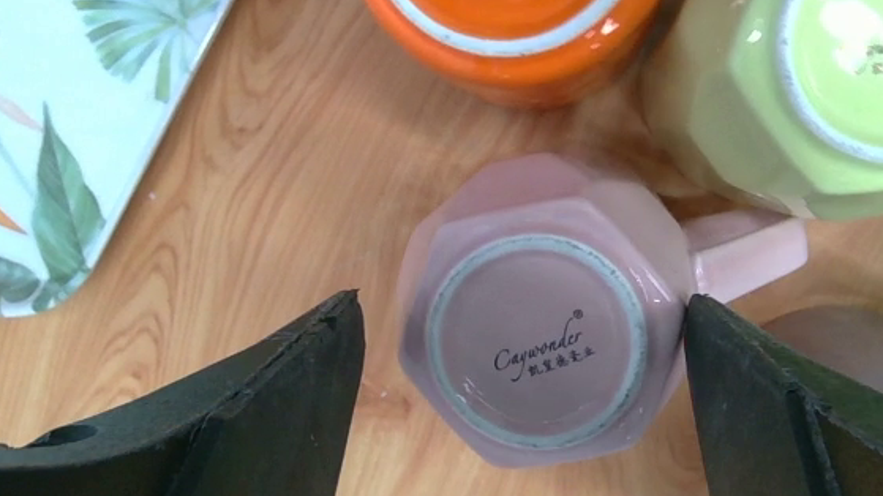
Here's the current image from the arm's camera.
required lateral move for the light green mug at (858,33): Right.
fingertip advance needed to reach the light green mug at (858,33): 3.3 cm.
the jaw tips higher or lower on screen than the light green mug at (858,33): Lower.
